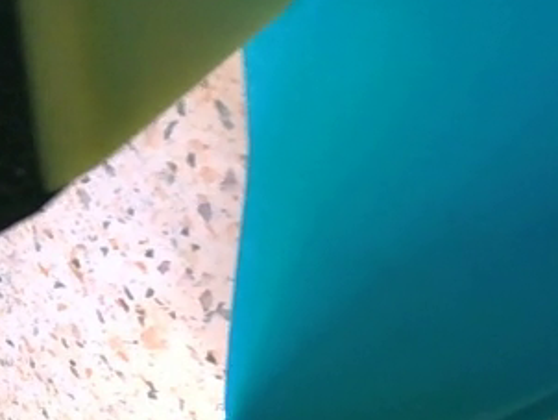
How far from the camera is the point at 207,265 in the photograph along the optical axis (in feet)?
0.333

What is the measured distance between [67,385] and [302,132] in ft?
0.289

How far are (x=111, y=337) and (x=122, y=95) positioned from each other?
3.32 inches

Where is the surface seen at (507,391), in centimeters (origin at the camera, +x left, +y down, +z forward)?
(-2.3, 1.8, 7.4)

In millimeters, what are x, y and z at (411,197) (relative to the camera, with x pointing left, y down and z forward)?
(-13, -1, 74)

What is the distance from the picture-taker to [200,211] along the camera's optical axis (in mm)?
99

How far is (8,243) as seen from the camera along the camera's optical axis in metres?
0.139

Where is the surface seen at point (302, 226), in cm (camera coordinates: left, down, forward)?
(-0.3, 0.2, 8.4)

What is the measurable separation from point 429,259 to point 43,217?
78mm

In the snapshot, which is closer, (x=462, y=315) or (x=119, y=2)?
(x=119, y=2)

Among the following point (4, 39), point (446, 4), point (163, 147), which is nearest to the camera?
point (4, 39)

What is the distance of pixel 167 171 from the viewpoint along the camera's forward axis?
0.330ft

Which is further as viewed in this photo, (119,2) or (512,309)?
(512,309)

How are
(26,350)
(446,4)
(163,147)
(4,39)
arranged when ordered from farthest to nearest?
(26,350)
(163,147)
(446,4)
(4,39)

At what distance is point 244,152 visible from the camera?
9.0 centimetres

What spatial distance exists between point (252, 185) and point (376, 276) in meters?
0.020

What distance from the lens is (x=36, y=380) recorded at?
15.1 centimetres

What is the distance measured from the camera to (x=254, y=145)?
8.7cm

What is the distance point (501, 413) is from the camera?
75 millimetres

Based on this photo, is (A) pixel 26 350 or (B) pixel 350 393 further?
(A) pixel 26 350

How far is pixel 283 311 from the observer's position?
8.8 cm

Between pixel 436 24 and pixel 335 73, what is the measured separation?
0.013 meters
